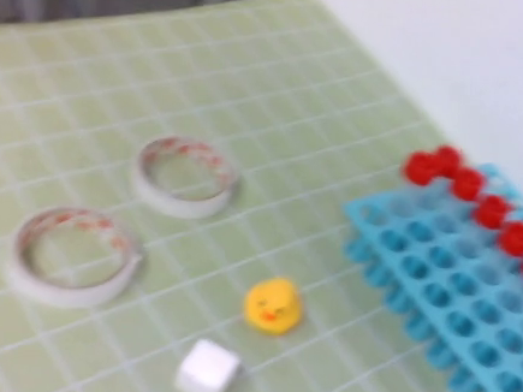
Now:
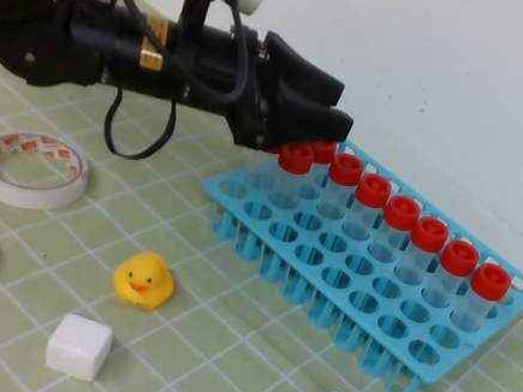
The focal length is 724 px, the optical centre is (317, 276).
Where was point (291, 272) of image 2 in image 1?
[416, 310]
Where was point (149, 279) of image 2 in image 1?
[278, 310]
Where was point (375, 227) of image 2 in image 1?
[510, 272]
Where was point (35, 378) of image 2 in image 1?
out of view
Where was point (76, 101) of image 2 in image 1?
[231, 102]
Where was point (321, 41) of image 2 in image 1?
[482, 57]
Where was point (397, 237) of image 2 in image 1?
out of view
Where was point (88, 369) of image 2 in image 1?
out of view
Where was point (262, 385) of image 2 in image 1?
out of view
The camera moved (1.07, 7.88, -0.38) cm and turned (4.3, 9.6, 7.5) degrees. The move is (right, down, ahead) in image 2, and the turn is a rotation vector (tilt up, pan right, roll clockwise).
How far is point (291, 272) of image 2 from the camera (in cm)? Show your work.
Match in image 1: (416, 310)
Lens distortion: small
With the camera's turn undone = (416, 310) rotated by (-4.3, -9.6, -7.5) degrees = (302, 359)
Parallax in y = 359 - 272 = 87 px
Pixels from centre = 359 - 276 = 83 px
Depth = (focal length * move down - pixels from centre * move ahead) / parallax = (724 * 7.88 - 83 * (-0.38)) / 87 = (5705.12 - (-31.54)) / 87 = 5736.66 / 87 = 65.9 cm
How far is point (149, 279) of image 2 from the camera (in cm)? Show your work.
Match in image 1: (278, 310)
Lens distortion: small
With the camera's turn undone = (278, 310) rotated by (-4.3, -9.6, -7.5) degrees = (162, 379)
Parallax in y = 379 - 279 = 100 px
Pixels from centre = 379 - 276 = 103 px
Depth = (focal length * move down - pixels from centre * move ahead) / parallax = (724 * 7.88 - 103 * (-0.38)) / 100 = (5705.12 - (-39.14)) / 100 = 5744.26 / 100 = 57.4 cm
